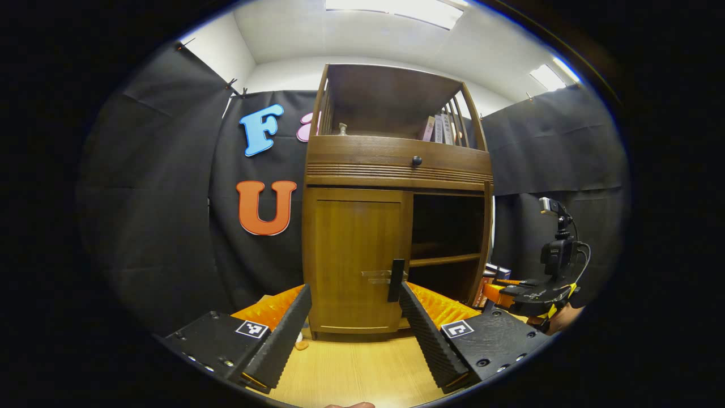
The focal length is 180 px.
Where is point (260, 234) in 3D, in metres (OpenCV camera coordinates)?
(-0.508, 0.165, 0.814)

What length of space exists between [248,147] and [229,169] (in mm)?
173

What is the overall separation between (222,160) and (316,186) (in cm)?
73.3

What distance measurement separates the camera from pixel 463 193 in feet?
1.496

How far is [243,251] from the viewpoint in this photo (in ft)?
2.574

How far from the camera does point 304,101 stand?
92.2cm

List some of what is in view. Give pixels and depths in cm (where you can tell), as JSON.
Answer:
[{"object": "pale wooden tabletop", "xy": [357, 368]}, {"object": "small knob", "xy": [417, 161], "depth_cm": 44.5}]

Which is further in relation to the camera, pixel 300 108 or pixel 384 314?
pixel 300 108

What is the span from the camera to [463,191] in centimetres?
45.6

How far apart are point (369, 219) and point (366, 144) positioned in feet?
0.741

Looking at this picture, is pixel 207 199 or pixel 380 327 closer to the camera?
pixel 380 327

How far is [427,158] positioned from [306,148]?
674 mm

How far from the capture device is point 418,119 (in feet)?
2.924

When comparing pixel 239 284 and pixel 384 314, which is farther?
pixel 239 284

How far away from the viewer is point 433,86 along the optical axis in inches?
24.36

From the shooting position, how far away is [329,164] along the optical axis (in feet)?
1.455

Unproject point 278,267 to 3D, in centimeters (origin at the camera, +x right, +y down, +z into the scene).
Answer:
(-43.3, 36.4, 83.8)

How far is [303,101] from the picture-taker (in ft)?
3.015
